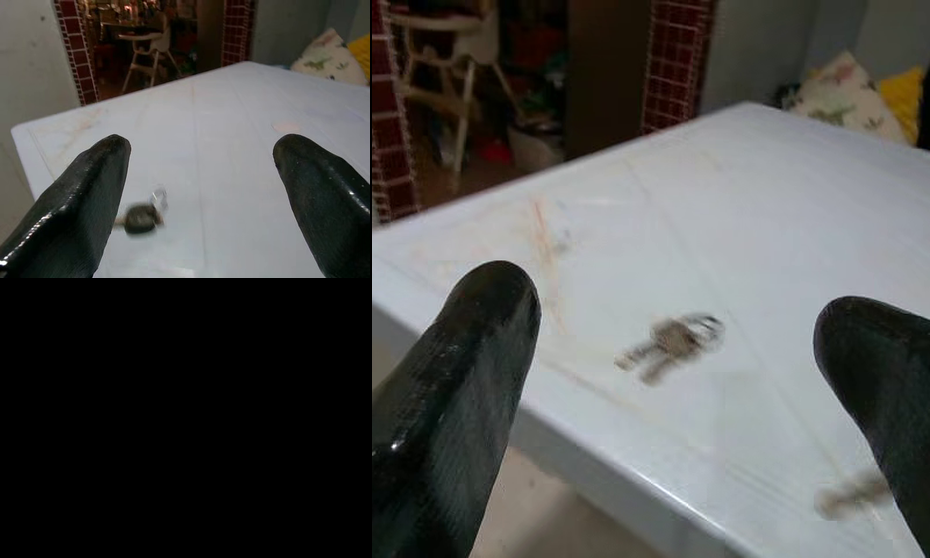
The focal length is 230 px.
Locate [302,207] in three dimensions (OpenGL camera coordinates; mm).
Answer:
(41, -25, -80)

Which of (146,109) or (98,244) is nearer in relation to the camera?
(98,244)

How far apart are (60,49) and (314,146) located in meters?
0.926

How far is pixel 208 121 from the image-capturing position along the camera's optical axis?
455 millimetres

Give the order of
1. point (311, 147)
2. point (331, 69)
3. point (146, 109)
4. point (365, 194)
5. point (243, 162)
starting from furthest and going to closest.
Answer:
point (331, 69)
point (146, 109)
point (243, 162)
point (311, 147)
point (365, 194)

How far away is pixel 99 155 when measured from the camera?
0.249ft

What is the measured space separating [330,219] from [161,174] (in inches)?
10.41

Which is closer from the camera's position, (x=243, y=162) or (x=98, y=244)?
(x=98, y=244)

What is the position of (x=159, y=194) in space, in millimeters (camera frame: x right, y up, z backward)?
(-32, -71, -285)

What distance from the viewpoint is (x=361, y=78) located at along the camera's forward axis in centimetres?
93.7

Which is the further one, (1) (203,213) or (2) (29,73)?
(2) (29,73)

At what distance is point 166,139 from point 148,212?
164 millimetres

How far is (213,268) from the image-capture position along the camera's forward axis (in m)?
0.205

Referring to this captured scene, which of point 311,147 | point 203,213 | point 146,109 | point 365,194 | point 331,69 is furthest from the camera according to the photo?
point 331,69

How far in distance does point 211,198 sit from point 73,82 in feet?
2.567

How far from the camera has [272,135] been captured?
40.3cm

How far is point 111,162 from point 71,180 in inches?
0.64

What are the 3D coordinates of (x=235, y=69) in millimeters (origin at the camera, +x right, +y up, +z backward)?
(185, 249, -861)

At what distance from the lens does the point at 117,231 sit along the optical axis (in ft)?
0.792

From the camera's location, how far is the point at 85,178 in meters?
0.065

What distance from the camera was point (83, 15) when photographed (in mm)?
799

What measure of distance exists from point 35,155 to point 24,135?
9.1cm

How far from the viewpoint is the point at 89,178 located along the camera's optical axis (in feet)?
0.214
